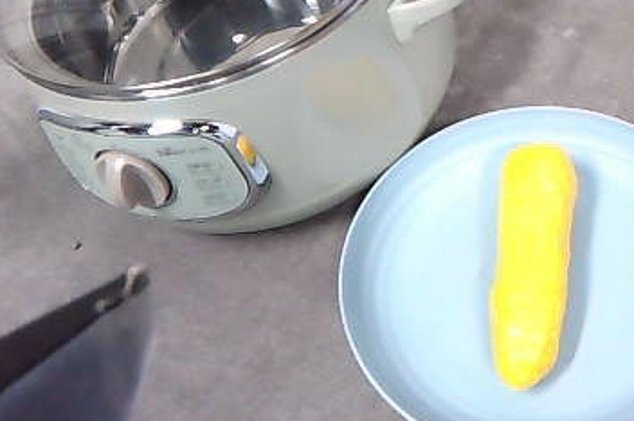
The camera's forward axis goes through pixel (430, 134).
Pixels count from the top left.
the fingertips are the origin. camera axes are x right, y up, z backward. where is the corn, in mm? (55, 4, -281)
